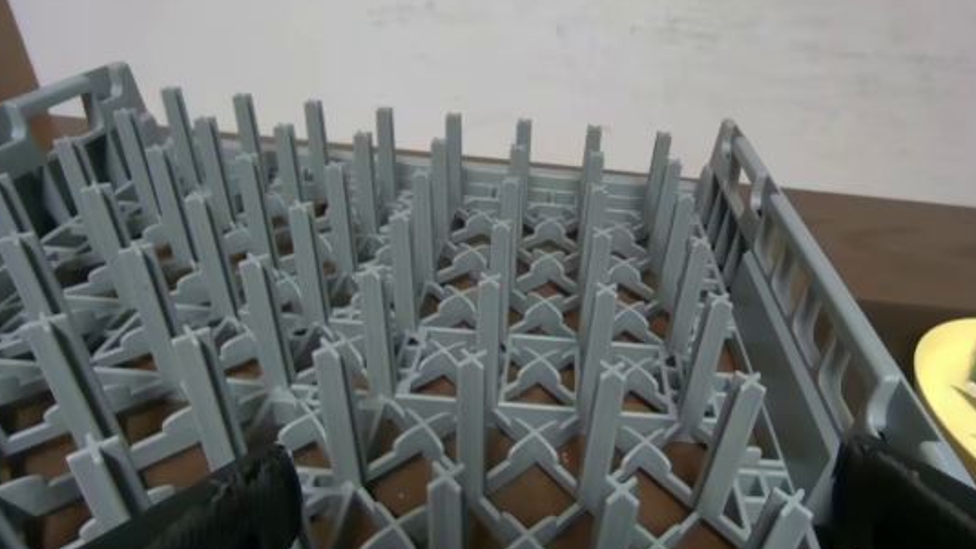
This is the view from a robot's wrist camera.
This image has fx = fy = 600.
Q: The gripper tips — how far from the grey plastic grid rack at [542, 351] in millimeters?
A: About 257 millimetres
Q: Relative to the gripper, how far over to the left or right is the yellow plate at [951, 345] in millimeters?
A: 257 millimetres to the right
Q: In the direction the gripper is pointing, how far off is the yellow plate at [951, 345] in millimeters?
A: About 252 millimetres
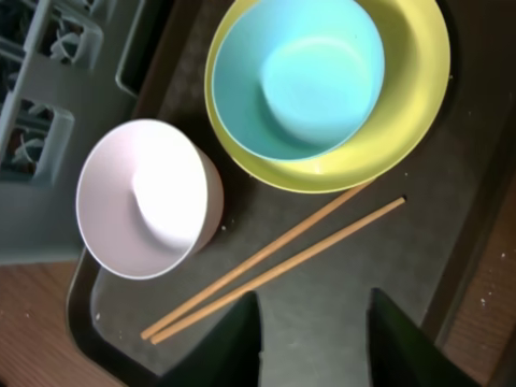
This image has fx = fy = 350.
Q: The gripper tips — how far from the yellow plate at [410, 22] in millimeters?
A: About 230 millimetres
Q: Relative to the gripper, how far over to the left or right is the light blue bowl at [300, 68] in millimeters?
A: 7 millimetres to the left
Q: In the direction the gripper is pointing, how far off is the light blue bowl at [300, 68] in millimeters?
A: About 219 millimetres
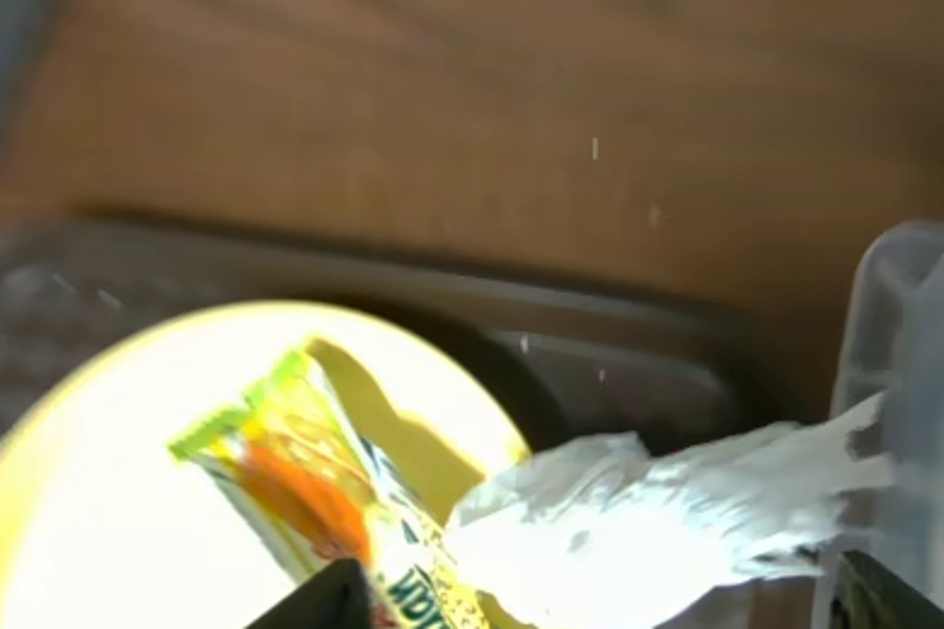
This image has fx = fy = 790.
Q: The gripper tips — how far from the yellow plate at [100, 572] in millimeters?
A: About 202 millimetres
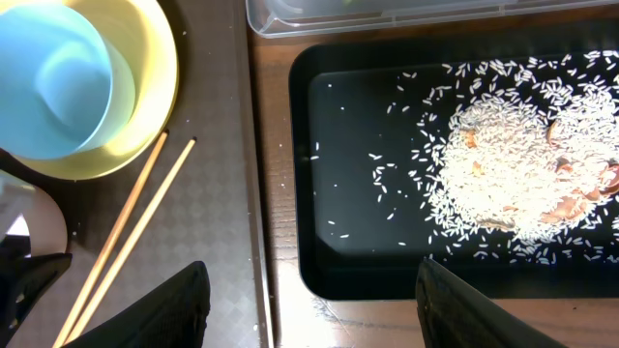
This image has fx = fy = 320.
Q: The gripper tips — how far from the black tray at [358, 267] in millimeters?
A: About 183 millimetres
